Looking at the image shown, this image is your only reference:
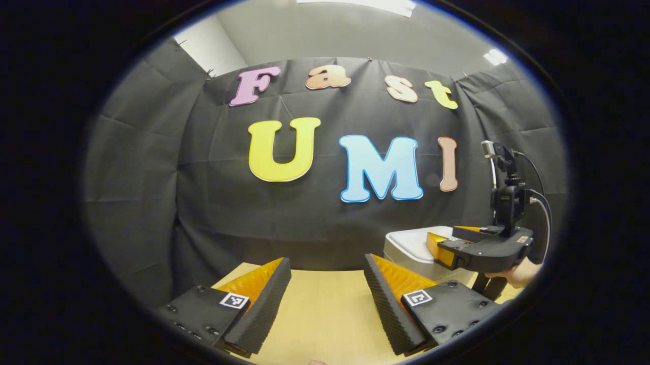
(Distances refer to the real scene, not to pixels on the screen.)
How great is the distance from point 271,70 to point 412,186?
1.115 m

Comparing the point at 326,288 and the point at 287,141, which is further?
the point at 287,141

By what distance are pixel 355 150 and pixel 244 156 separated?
0.518 m

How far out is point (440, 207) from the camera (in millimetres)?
690

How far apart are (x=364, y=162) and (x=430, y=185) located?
37.5 centimetres

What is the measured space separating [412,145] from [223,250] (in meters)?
1.150

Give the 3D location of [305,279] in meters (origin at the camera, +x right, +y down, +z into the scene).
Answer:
(-0.079, 0.454, 0.604)

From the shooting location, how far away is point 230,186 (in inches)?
27.21

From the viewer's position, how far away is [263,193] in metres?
0.691

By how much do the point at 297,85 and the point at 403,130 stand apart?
622 millimetres

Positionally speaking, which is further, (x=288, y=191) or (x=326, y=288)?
(x=288, y=191)

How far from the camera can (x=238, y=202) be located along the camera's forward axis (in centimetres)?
69.1

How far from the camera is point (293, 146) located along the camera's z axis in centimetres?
70.2

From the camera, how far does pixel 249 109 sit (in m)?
0.706

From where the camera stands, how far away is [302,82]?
2.332 ft

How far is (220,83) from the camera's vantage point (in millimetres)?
717

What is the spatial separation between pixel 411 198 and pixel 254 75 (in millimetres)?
1223

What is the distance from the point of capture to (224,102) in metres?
0.709

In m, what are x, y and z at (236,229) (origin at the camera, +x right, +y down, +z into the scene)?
(-0.426, 0.231, 0.691)

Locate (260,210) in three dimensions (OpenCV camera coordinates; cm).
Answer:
(-28.9, 11.8, 69.1)
